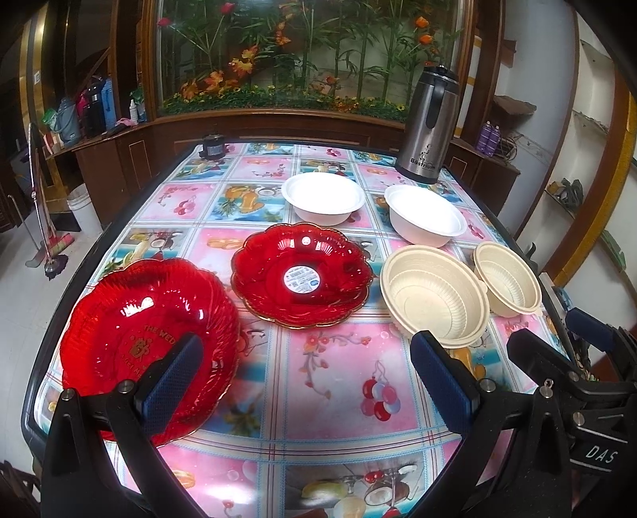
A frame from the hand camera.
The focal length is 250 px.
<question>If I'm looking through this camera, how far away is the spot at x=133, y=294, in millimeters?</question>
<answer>234 millimeters</answer>
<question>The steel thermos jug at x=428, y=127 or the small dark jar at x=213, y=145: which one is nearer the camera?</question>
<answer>The steel thermos jug</answer>
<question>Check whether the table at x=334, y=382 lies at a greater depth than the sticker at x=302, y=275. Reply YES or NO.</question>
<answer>NO</answer>
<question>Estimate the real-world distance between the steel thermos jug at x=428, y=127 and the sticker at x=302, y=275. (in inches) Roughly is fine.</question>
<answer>18 inches</answer>
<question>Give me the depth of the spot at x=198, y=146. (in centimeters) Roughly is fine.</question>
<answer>63 centimeters</answer>
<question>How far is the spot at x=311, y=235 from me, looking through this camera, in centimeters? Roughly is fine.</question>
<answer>33 centimeters</answer>
